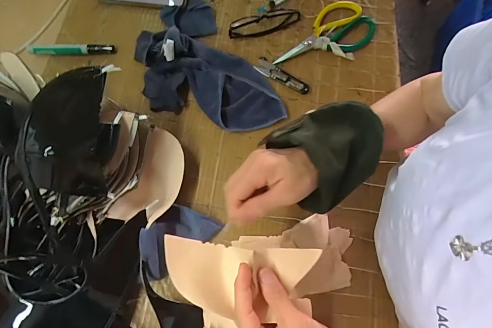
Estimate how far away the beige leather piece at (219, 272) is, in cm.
30.3
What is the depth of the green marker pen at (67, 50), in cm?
51.1
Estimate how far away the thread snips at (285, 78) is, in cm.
50.8
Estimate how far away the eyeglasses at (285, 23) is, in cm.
52.7
